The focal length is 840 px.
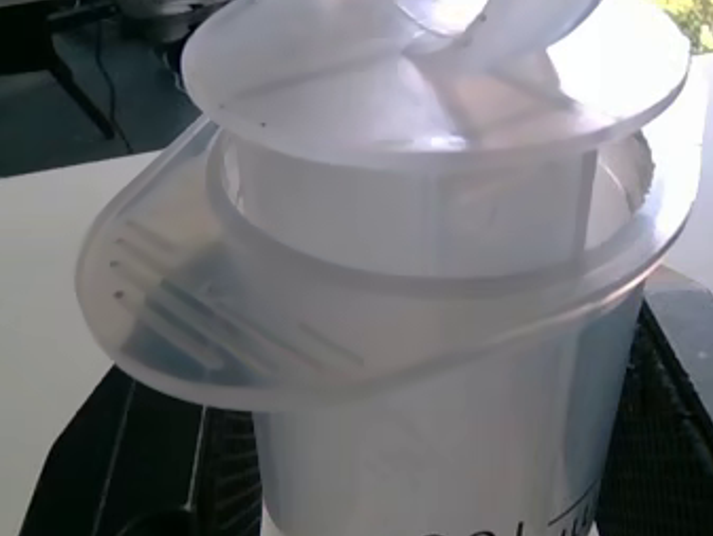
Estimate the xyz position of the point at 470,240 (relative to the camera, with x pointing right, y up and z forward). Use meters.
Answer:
(0.009, 0.002, 0.062)

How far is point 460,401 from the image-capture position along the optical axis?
6.5 centimetres

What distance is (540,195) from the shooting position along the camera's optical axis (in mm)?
61

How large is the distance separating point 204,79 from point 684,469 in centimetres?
4.9

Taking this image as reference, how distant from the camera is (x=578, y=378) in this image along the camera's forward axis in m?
0.07

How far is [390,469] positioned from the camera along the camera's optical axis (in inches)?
2.76

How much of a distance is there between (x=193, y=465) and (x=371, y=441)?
0.01 m

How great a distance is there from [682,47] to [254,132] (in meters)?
0.04

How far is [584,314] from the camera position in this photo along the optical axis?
62mm

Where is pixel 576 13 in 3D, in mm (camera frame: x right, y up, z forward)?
(16, 19, 61)

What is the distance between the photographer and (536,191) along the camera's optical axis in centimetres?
6.1

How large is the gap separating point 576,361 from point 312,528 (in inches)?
1.20

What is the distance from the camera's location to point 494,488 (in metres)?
0.07

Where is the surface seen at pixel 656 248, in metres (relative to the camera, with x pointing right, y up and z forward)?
(0.023, 0.002, 0.065)

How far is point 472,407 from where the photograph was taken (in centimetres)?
6.6

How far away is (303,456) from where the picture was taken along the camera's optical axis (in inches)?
2.91
